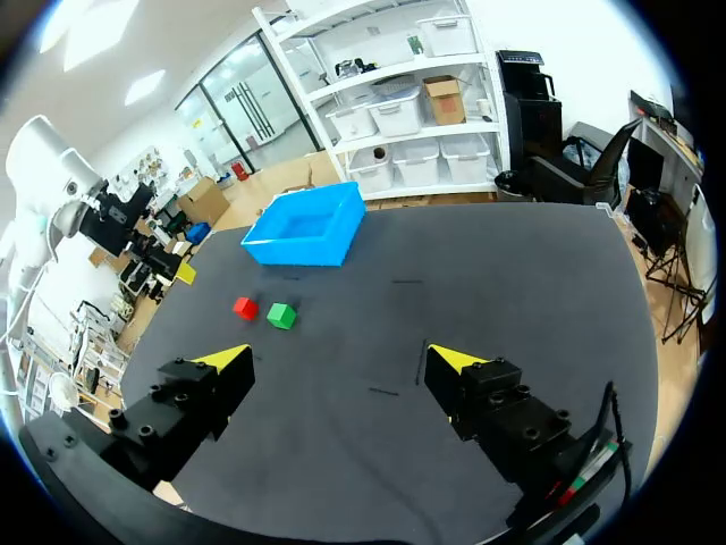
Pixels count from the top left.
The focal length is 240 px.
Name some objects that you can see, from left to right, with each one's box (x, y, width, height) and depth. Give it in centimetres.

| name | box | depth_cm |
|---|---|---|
| brown cardboard box | [177, 177, 52, 49] | 284.9 |
| blue plastic bin | [186, 223, 25, 22] | 276.2 |
| red cube | [233, 297, 26, 24] | 40.3 |
| blue plastic bin | [242, 182, 123, 84] | 52.9 |
| green cube | [267, 303, 29, 26] | 35.0 |
| white storage bin | [326, 97, 52, 44] | 130.9 |
| white metal shelf | [332, 120, 167, 33] | 101.3 |
| white storage bin | [348, 148, 46, 46] | 153.9 |
| white storage bin | [365, 86, 57, 50] | 109.3 |
| white storage bin | [392, 139, 48, 48] | 133.9 |
| brown cardboard box | [423, 76, 42, 49] | 93.3 |
| white storage bin | [441, 134, 50, 50] | 118.2 |
| black trash can | [495, 170, 39, 32] | 105.4 |

